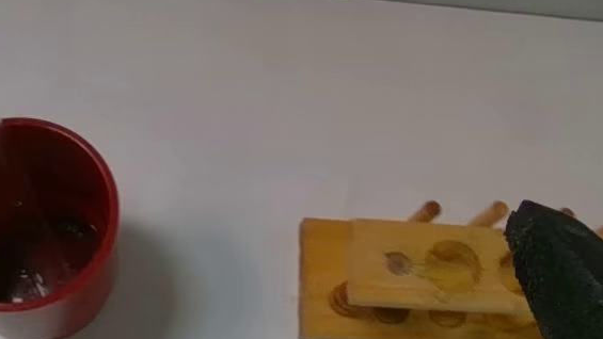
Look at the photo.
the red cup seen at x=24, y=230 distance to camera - 13.2 inches
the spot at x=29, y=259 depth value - 13.2 inches
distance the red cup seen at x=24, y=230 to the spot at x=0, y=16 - 5.6 inches
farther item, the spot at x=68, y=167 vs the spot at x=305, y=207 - the spot at x=305, y=207
